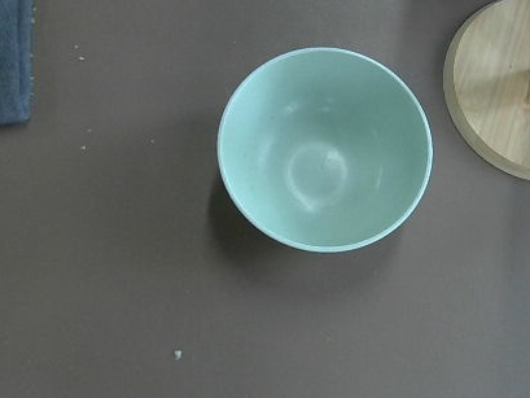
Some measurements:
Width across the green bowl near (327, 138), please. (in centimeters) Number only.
13.3
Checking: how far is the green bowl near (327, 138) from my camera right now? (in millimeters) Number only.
418
